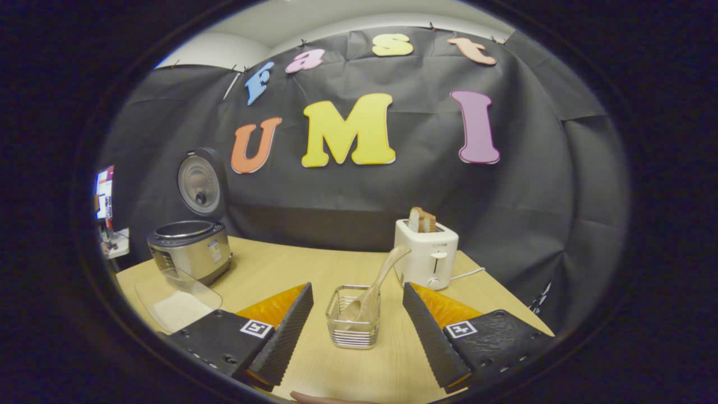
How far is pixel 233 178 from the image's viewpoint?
0.757 meters

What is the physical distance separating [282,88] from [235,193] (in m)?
0.653

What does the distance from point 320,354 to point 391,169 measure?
58.5cm

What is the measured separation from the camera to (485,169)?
484mm

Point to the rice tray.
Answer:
(176, 301)

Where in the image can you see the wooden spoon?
(377, 285)

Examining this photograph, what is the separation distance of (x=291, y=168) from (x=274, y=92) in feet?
1.762

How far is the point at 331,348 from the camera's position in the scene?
0.732 feet

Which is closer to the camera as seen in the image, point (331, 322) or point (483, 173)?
point (331, 322)

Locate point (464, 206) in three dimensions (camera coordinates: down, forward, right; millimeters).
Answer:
(-48, 540, 357)

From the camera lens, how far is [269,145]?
693mm

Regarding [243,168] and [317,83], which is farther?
[243,168]

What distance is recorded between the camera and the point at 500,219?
50.0cm

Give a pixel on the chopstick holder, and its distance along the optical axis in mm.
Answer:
[353, 317], 229 mm

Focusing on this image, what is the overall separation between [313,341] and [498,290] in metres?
0.431

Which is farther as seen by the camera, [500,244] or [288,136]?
[288,136]

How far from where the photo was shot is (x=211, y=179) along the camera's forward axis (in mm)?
402

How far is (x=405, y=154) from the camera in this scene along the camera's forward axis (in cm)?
55.4

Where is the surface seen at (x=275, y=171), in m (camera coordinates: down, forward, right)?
(-0.223, 0.691, -0.333)

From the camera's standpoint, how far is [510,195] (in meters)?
0.467
